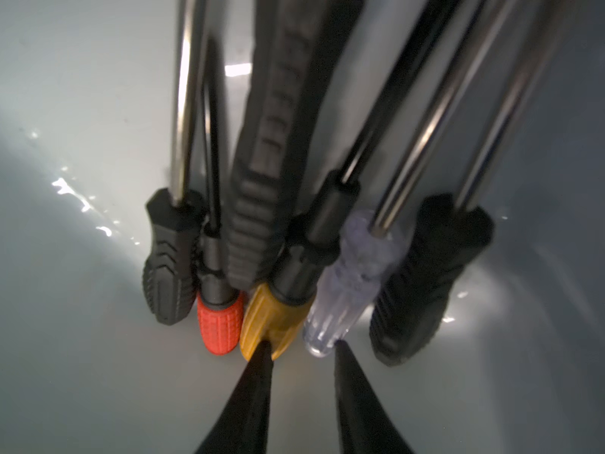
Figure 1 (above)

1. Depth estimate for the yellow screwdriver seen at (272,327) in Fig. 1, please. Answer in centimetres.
9.7 centimetres.
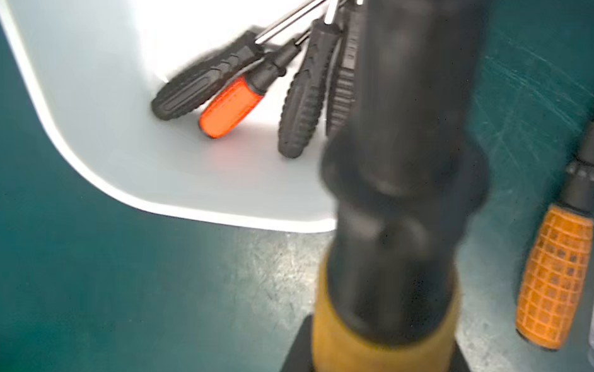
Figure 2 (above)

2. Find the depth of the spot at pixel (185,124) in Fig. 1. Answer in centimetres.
6.6 centimetres.
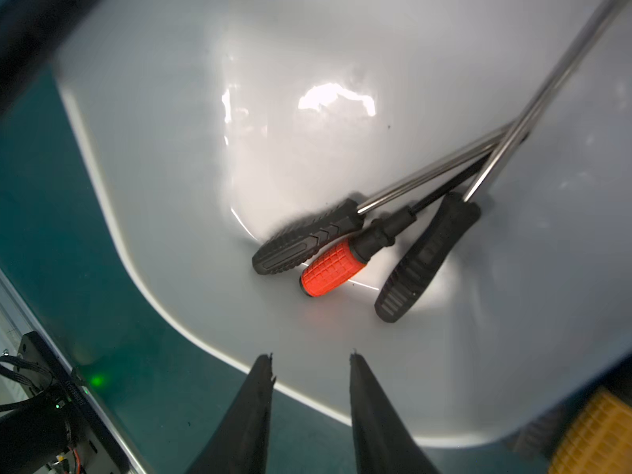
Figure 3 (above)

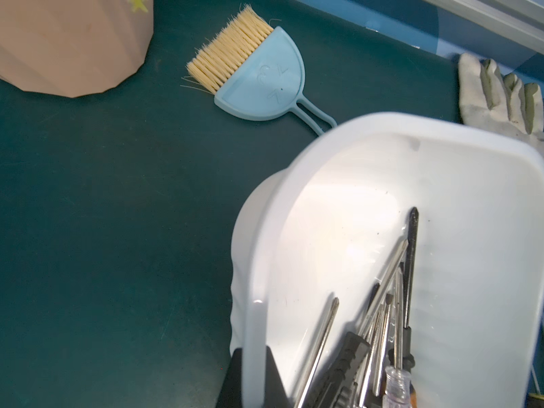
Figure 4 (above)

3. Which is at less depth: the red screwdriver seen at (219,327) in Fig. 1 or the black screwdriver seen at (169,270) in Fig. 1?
The black screwdriver.
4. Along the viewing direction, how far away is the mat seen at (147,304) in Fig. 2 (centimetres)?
32.3 centimetres.
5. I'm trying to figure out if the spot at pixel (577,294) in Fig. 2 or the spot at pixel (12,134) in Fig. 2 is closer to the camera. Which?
The spot at pixel (577,294) in Fig. 2.
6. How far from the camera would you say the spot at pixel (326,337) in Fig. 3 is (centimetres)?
13.9 centimetres.
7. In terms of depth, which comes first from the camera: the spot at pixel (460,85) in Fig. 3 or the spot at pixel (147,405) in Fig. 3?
The spot at pixel (460,85) in Fig. 3.
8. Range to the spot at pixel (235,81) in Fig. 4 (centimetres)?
22.5 centimetres.
